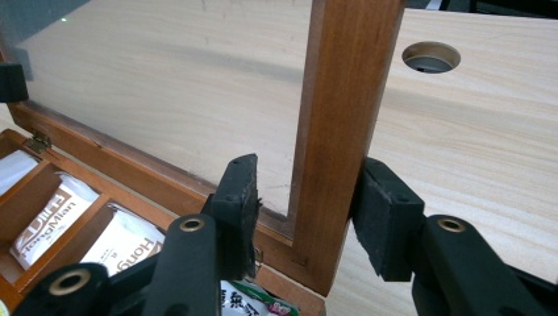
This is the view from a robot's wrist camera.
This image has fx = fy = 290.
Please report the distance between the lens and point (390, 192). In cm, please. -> 7.5 cm
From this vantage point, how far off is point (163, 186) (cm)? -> 15.1 cm
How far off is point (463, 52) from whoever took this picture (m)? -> 0.264 m
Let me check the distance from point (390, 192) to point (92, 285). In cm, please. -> 7.0 cm
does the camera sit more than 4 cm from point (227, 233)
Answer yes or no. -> yes
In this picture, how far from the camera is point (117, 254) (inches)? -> 5.8 in
